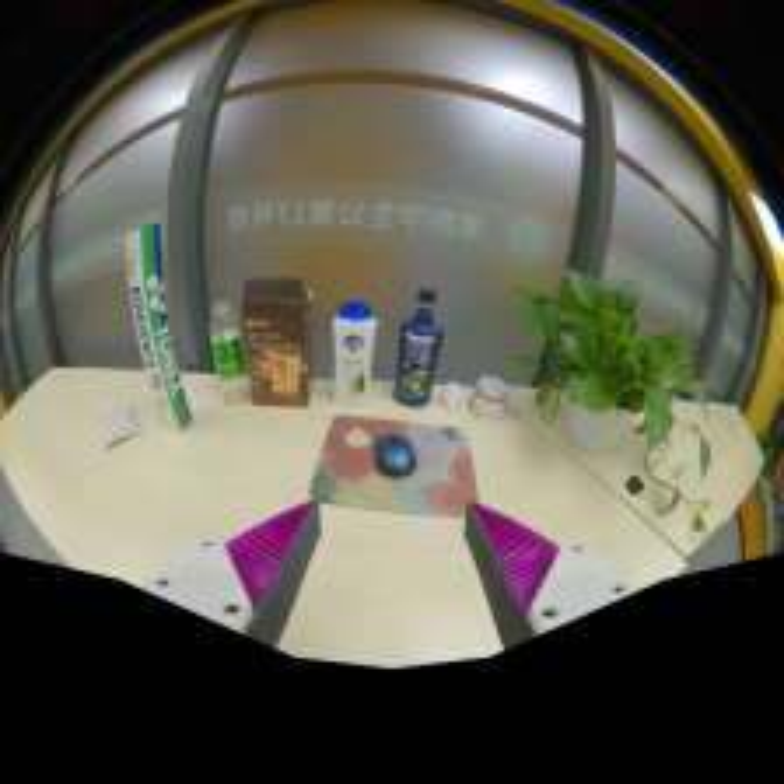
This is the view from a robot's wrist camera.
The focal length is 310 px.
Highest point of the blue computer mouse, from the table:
39 mm.
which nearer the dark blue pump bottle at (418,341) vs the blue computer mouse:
The blue computer mouse.
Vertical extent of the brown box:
243 mm.
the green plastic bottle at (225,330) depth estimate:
495 mm.
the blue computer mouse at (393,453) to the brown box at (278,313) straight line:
300 mm.
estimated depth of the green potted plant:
462 mm.
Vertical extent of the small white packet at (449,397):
34 mm.
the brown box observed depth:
482 mm.
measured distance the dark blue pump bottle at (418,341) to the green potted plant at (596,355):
336 mm.
